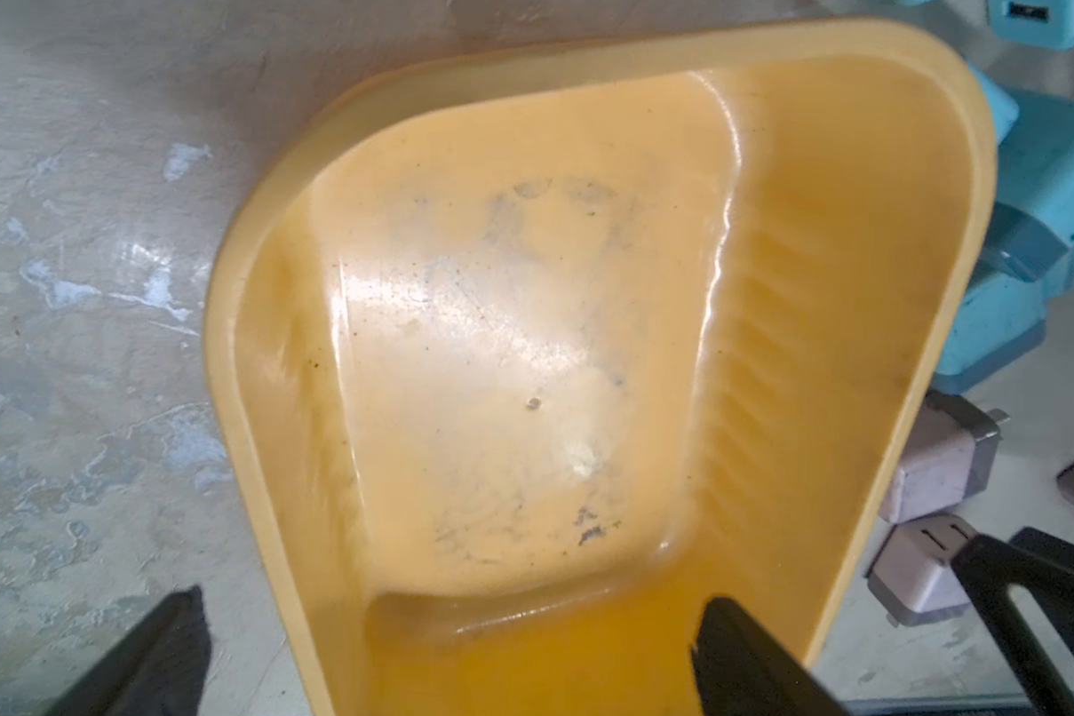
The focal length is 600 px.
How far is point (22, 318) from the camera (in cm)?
16.1
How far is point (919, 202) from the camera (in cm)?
13.4
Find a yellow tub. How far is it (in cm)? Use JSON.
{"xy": [588, 280], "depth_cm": 18.9}
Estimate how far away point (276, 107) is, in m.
0.149
